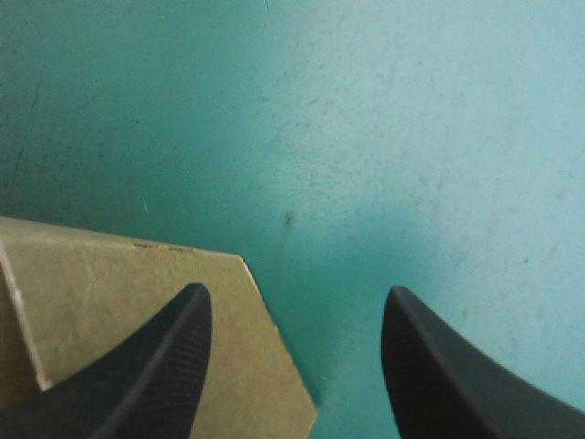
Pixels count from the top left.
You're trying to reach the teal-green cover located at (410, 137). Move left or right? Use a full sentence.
Relative to my fingers, the teal-green cover located at (410, 137) is on my right.
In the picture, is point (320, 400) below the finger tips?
Yes.
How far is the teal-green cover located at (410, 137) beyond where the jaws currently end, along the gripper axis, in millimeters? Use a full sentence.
The approach depth from the fingertips to the teal-green cover located at (410, 137) is about 155 millimeters.
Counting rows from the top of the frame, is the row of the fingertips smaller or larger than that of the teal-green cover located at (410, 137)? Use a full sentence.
The row number is larger for the fingertips.
